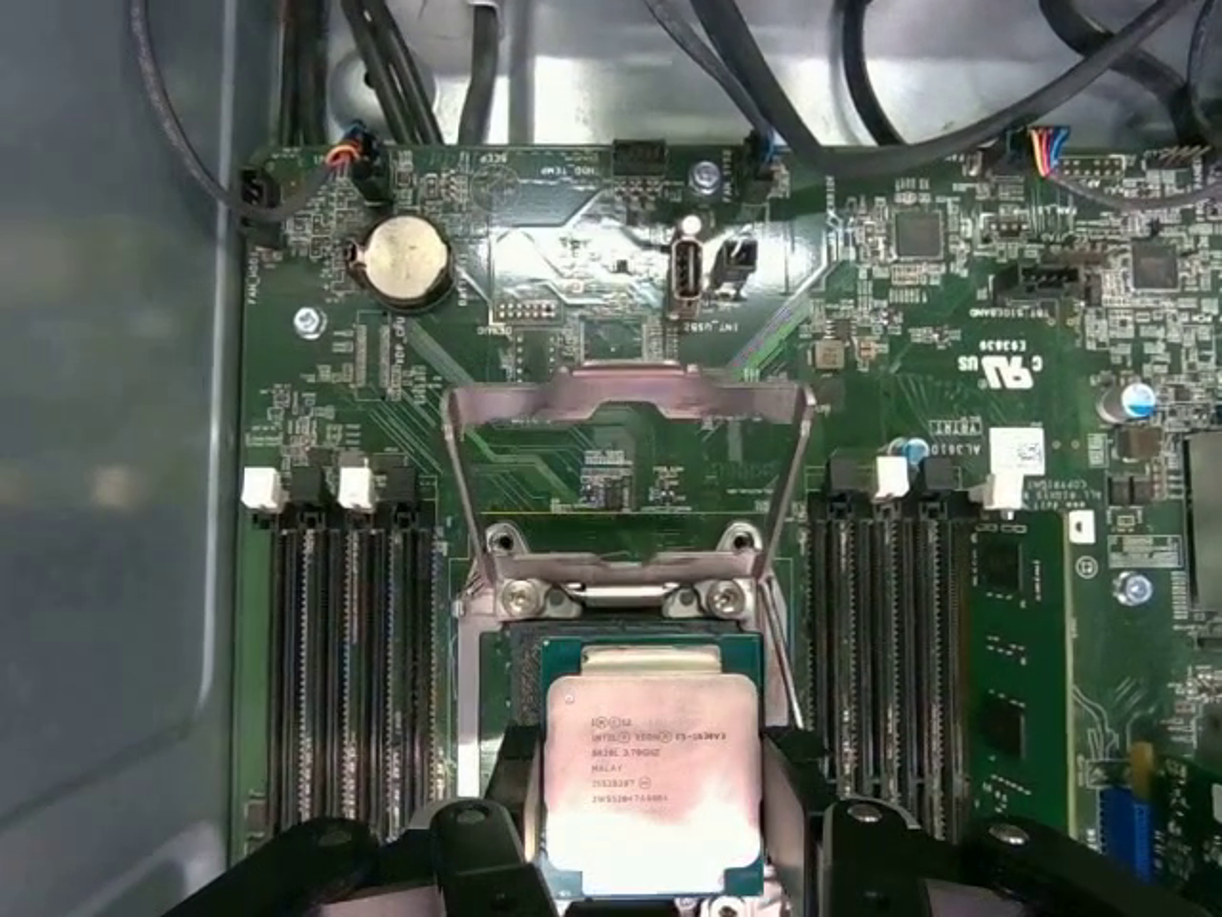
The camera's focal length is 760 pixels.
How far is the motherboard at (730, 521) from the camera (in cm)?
17.3
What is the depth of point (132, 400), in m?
0.142
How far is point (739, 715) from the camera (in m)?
0.155
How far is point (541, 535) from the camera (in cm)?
17.7
